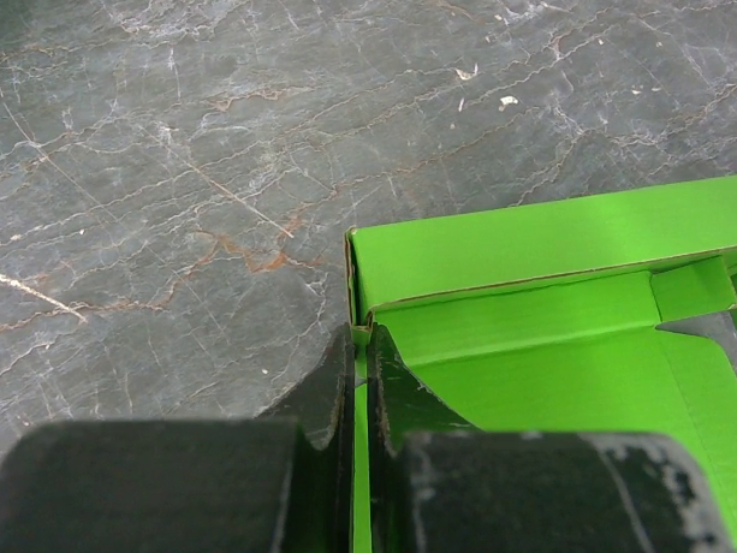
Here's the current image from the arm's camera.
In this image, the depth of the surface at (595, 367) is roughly 18 cm.
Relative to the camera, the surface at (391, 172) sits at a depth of 21 cm.
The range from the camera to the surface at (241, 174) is 21 cm.
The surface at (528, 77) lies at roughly 23 cm from the camera.
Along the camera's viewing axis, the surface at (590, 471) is 3 cm out.
